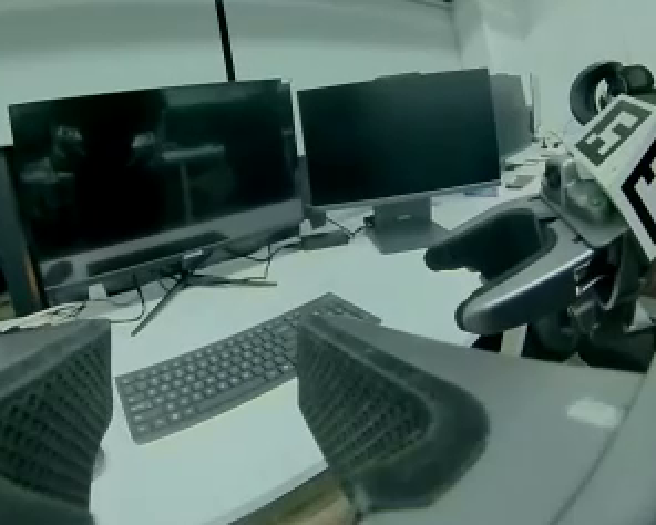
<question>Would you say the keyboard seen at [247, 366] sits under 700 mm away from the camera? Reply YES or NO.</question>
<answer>YES</answer>
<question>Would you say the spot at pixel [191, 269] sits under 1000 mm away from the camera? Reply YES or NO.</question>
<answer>YES</answer>
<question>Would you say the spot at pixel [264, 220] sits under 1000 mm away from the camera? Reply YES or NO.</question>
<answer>YES</answer>
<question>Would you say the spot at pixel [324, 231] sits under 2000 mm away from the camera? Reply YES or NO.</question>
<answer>YES</answer>
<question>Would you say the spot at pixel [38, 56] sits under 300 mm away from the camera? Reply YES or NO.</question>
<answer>NO</answer>
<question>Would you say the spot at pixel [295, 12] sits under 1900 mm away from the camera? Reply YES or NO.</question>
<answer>YES</answer>
